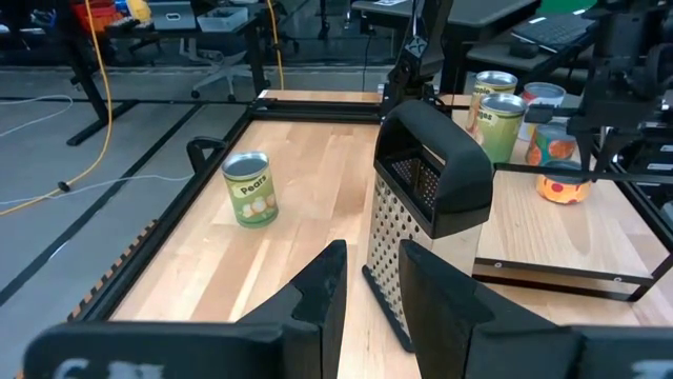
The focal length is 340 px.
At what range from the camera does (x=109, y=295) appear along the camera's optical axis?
16.16 inches

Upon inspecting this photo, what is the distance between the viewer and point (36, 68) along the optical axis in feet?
11.69

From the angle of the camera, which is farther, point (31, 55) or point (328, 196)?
point (31, 55)

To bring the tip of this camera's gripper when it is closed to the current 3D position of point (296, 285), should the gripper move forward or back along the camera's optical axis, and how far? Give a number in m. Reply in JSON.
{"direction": "back", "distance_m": 0.037}

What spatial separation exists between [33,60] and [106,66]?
0.80 metres

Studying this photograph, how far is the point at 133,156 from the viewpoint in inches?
87.77

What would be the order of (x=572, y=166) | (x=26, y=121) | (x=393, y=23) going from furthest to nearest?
(x=26, y=121), (x=393, y=23), (x=572, y=166)

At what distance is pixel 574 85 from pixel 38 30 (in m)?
2.55

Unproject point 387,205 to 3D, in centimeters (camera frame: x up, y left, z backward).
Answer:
(-1.2, -4.6, -32.9)

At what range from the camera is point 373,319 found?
0.40m

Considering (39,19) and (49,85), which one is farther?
(49,85)

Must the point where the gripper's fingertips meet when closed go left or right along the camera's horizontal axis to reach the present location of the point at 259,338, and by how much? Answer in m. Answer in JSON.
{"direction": "left", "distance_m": 0.018}

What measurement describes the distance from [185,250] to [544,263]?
0.47 metres

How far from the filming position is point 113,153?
2.26 m

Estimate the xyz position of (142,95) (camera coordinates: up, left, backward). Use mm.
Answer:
(869, 1756, -3008)

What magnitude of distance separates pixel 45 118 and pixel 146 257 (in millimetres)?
3132

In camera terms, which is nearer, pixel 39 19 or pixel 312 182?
pixel 312 182

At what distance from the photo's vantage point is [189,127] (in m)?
2.51

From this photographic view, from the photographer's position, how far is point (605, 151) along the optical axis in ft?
1.39

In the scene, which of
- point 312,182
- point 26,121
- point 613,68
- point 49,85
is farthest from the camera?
point 49,85

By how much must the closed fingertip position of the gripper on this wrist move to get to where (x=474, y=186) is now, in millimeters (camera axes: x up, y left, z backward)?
(23, -87, -134)

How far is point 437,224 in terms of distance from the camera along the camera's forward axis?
0.836 feet

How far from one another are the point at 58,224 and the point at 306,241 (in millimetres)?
1865

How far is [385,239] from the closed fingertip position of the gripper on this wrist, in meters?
0.25

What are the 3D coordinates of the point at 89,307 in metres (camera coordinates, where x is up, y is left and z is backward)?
(-0.135, 0.293, -0.395)

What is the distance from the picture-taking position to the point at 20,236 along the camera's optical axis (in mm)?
1672

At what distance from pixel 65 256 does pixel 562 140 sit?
1959 millimetres
